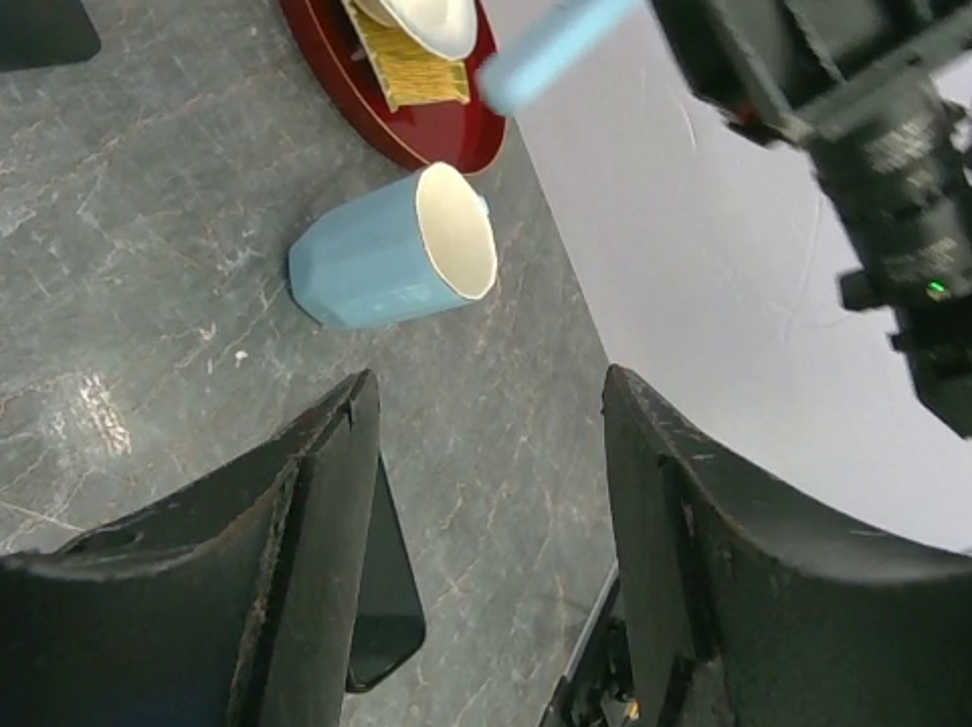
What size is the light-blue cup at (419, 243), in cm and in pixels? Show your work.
True span ≈ 12.8 cm
Opposite edges: (290, 284), (490, 221)
Apparent span = √((490 - 290)² + (284 - 221)²) = 210 px
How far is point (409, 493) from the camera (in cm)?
53.5
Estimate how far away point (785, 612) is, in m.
0.054
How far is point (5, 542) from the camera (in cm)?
31.0
